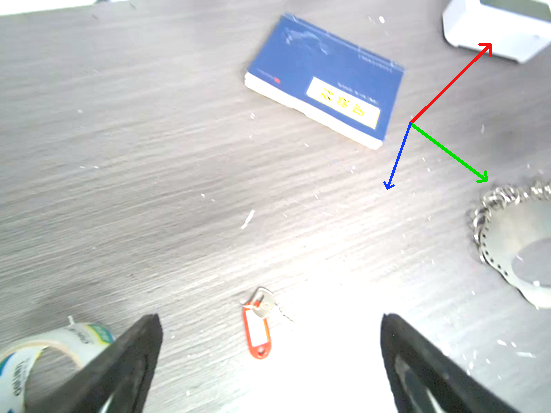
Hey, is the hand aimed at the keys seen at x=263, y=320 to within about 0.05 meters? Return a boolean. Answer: false
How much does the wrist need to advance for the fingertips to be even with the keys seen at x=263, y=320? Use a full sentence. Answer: Depth-wise, along the approach, the keys seen at x=263, y=320 lie in front of the fingers by 0.092 meters.
